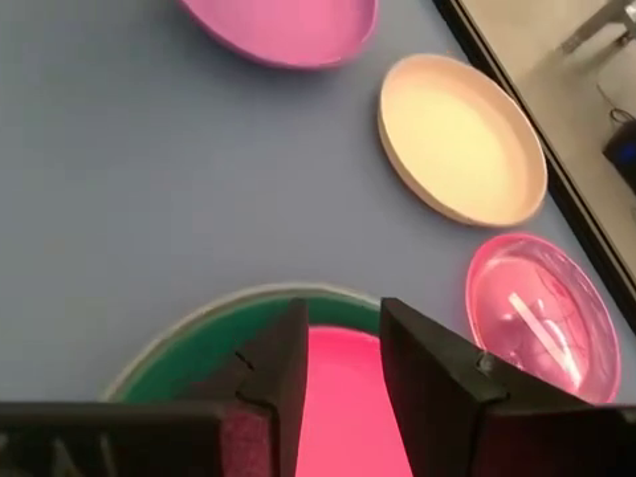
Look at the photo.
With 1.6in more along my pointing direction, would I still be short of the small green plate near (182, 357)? Yes
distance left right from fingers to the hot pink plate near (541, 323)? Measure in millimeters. 188mm to the right
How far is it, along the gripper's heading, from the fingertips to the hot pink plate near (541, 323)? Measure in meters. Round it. 0.21m
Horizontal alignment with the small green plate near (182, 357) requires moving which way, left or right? Left
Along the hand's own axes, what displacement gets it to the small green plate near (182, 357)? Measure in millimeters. 76mm to the left, 87mm down and 101mm forward
